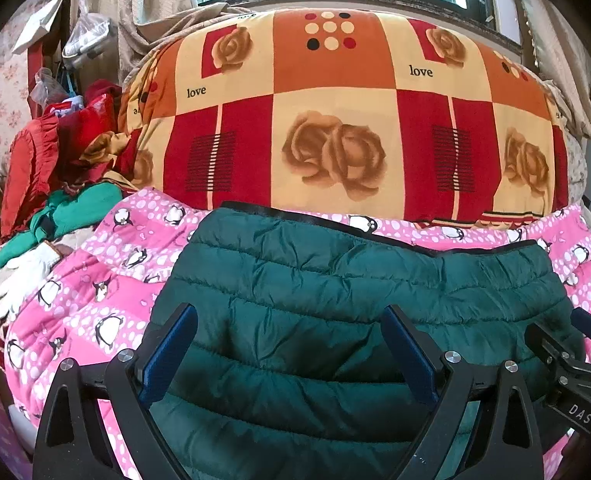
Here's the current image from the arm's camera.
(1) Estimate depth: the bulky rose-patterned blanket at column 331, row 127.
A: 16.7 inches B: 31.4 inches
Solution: A
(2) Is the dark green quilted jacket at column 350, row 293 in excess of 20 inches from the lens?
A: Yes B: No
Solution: B
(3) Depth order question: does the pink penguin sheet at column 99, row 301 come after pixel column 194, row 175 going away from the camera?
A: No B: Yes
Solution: A
